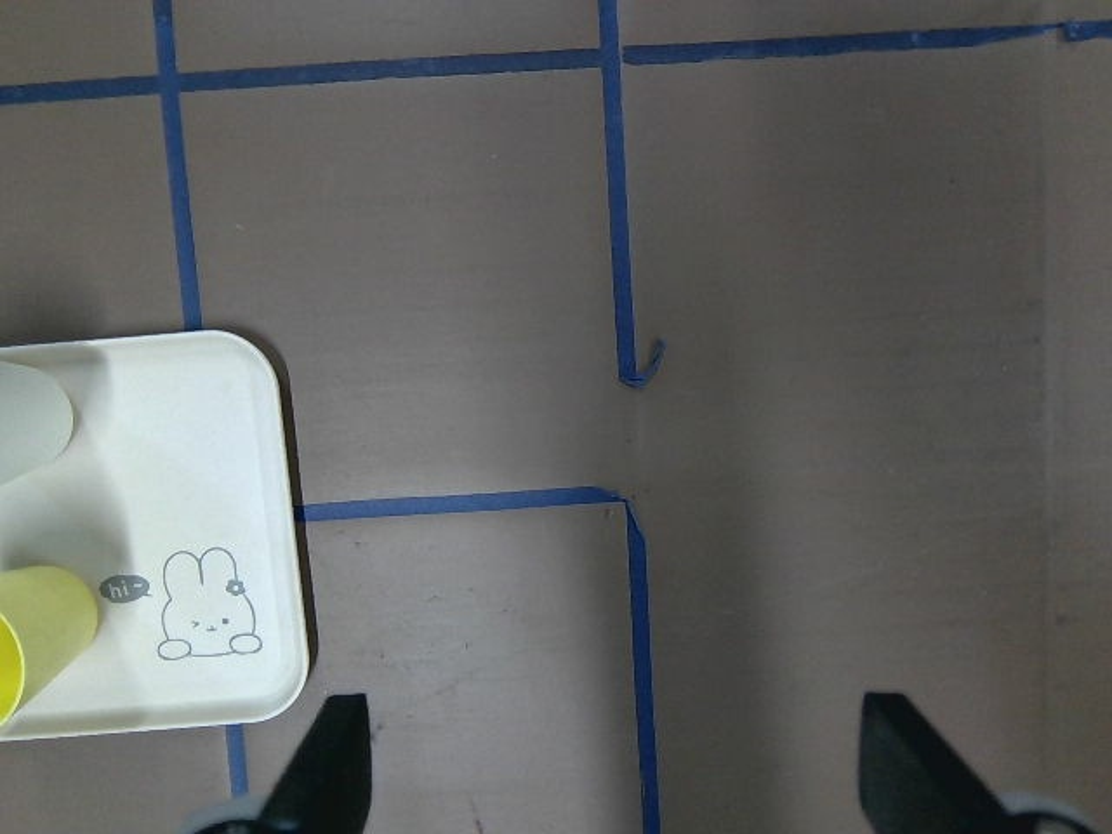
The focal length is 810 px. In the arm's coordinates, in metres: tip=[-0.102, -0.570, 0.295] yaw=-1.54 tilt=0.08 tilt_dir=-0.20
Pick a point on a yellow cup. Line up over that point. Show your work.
Yellow cup: at (47, 608)
Going straight down, the gripper lands at: (577, 502)
Error right in the picture ≈ -0.274 m
Error up in the picture ≈ -0.043 m
Picture right, in the arm's axes = (cos(yaw), sin(yaw)) = (cos(-1.54), sin(-1.54)) = (0.031, -1.000)
Picture up, in the arm's axes = (-sin(yaw), cos(yaw)) = (1.000, 0.031)
Move = error right × picture right + error up × picture up = -0.274 × (0.031, -1.000) + (-0.043) × (1.000, 0.031) = (-0.051, 0.273) m
New position = tip + move = (-0.102, -0.570) + (-0.051, 0.273) = (-0.153, -0.297) m
Distance to move = √((-0.051)² + 0.273²) = 0.278 m
Lined up before the move (within 0.02 m)? 0.278 ≥ 0.02, so no
